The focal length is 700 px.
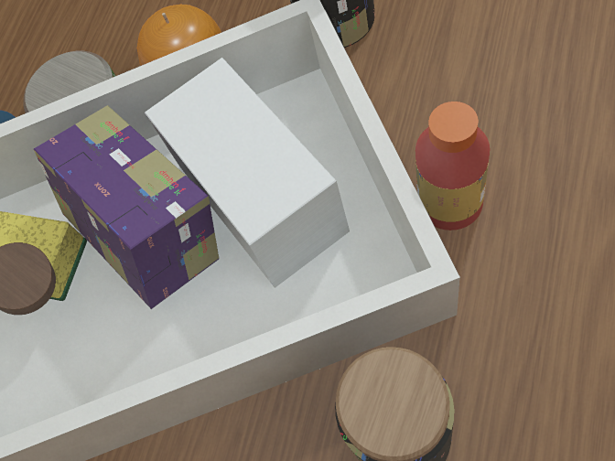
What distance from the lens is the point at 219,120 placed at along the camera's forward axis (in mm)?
506

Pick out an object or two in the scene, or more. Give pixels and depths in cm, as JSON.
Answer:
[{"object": "cylinder", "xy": [17, 278], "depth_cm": 50.4}, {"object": "box", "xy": [131, 204], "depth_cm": 47.9}, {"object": "bottle", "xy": [452, 166], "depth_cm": 45.8}]

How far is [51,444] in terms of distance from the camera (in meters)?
0.449

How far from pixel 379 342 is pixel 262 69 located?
248 mm

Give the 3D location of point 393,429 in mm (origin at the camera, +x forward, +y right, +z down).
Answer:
(369, 45, 104)

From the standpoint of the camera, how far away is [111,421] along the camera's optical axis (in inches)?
17.65

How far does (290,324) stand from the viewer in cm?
44.3

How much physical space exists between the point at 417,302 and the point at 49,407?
28.7 centimetres

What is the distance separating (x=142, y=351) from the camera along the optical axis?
20.84 inches

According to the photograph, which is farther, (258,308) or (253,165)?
(258,308)

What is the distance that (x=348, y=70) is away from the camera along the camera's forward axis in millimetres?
518

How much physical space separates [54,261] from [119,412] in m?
0.153

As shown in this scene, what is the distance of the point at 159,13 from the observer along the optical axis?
1.919 ft

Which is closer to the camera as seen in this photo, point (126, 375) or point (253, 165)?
point (253, 165)

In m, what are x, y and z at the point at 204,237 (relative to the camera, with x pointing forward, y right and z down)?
(0.513, -0.076, 0.005)

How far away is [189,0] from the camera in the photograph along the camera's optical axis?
67.8 cm

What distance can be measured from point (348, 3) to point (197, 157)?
7.40 inches
